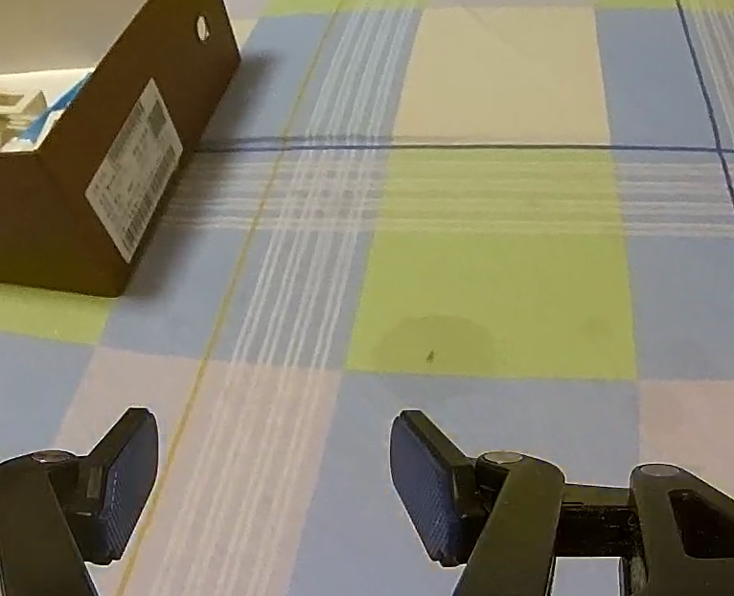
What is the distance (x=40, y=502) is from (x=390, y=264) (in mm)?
320

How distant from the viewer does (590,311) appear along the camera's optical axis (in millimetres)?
352

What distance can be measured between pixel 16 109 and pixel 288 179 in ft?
0.796

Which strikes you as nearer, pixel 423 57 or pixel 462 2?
pixel 423 57

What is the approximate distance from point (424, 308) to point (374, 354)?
0.037 metres

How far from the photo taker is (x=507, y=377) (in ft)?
1.105

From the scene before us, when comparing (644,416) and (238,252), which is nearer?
(644,416)

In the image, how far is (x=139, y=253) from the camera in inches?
16.61

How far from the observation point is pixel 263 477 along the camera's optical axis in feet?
1.044

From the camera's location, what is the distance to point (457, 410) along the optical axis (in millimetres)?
329

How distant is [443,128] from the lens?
45.6cm

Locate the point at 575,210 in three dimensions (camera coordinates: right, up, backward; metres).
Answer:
(0.120, 0.048, -0.397)

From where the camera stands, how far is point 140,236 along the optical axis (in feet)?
1.353

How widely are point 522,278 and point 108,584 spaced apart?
0.830 ft

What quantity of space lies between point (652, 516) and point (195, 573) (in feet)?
0.837

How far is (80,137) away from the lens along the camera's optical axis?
0.344 m

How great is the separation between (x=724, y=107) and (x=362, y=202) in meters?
0.256

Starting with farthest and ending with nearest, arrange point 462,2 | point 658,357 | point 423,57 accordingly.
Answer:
point 462,2, point 423,57, point 658,357

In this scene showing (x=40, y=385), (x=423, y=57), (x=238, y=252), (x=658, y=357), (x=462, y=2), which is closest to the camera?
(x=658, y=357)

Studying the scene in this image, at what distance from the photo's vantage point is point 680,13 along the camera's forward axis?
50.1 cm

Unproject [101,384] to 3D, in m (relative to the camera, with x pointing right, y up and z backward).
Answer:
(-0.140, -0.048, -0.363)

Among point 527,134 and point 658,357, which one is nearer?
point 658,357

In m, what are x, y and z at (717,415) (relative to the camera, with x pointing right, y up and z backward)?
(0.164, -0.056, -0.304)
